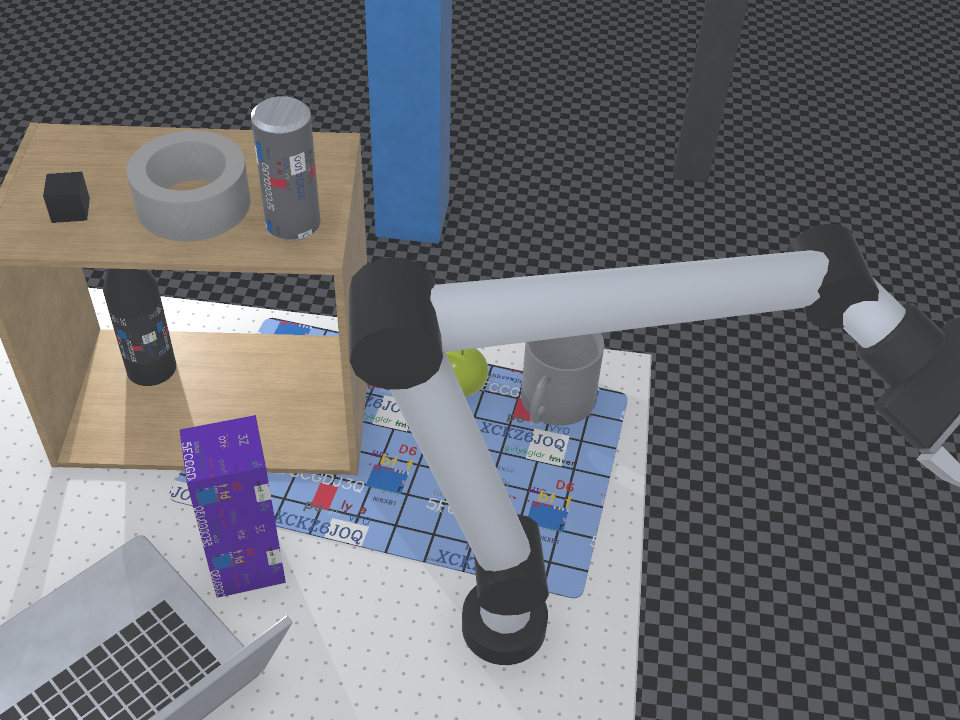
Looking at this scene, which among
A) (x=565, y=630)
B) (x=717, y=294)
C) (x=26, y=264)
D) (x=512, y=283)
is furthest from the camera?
(x=565, y=630)

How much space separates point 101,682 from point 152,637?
0.210 ft

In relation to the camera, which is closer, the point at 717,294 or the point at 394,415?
the point at 717,294

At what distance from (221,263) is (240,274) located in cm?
161.7

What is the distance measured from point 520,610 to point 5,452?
0.645 metres

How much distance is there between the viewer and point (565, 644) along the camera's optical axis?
119.3cm

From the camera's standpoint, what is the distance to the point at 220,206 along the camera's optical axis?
109.7 centimetres

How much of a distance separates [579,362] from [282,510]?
40.3cm

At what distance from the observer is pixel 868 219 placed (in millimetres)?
2880

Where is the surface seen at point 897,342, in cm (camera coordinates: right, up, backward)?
(37.8, 1.6, -104.7)

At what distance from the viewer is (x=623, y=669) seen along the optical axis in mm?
1176

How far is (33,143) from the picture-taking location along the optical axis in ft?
3.957

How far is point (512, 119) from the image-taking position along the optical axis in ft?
10.224

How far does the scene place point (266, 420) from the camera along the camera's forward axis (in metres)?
1.369

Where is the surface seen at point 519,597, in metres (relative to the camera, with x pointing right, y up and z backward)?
(0.037, -0.224, -1.091)

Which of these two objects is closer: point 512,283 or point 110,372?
point 512,283

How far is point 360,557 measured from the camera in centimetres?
125.7
